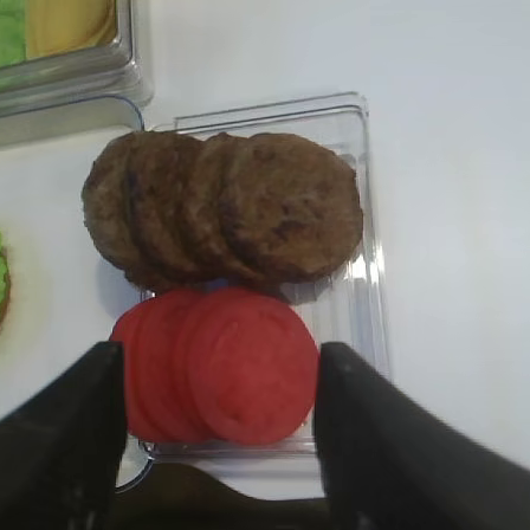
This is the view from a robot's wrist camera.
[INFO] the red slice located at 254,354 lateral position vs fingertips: right: 19 millimetres
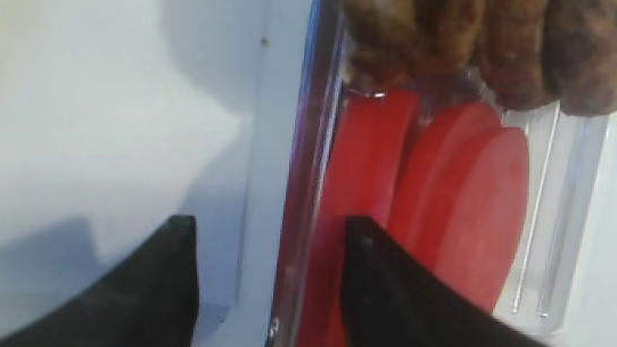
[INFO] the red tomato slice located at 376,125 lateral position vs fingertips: right: 26 millimetres
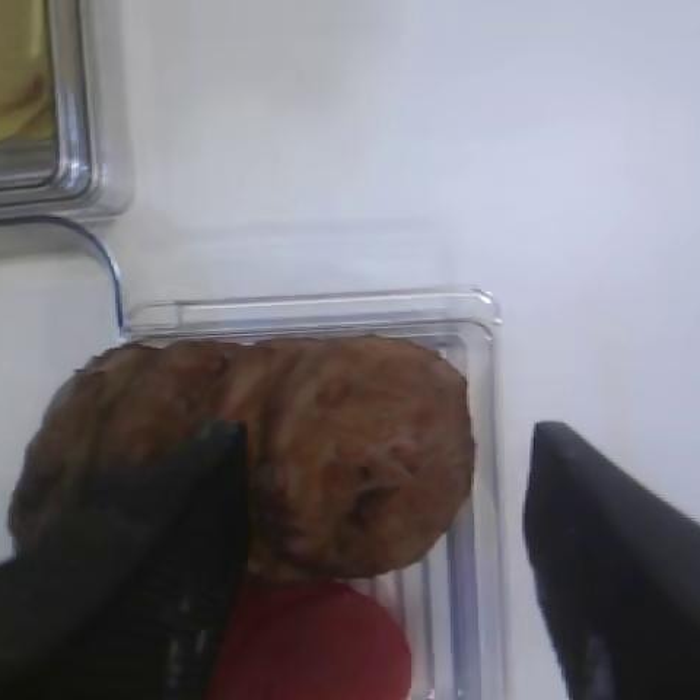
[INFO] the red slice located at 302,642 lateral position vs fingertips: left: 32 millimetres
